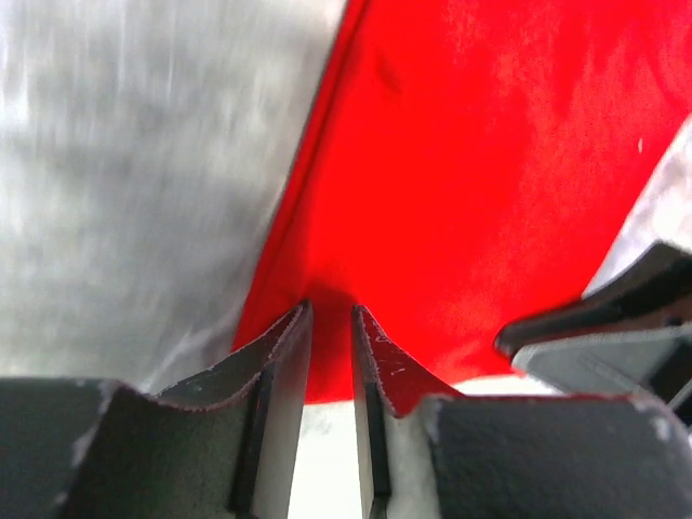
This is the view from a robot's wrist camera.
What's the straight-line gap from fingertip to the red cloth at x=471, y=172? (in cm)
Answer:
7.9
